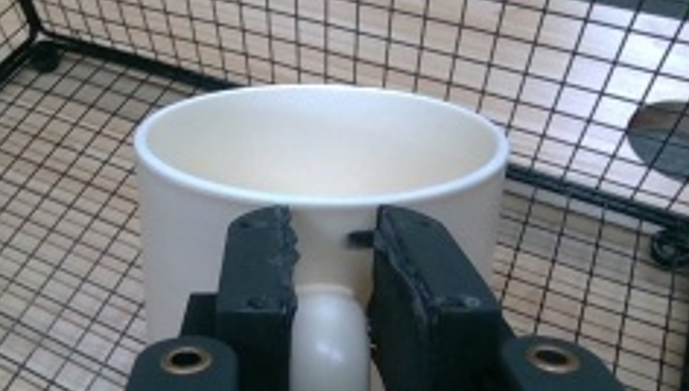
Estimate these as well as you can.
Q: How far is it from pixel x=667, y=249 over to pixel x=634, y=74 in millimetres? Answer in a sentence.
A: distance from pixel x=667, y=249 to pixel x=634, y=74 is roughly 99 mm
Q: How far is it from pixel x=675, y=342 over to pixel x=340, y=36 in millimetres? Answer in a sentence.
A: distance from pixel x=675, y=342 to pixel x=340, y=36 is roughly 201 mm
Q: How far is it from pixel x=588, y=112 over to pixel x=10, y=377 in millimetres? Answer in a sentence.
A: distance from pixel x=588, y=112 to pixel x=10, y=377 is roughly 257 mm
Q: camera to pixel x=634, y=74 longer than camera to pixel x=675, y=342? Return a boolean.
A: True
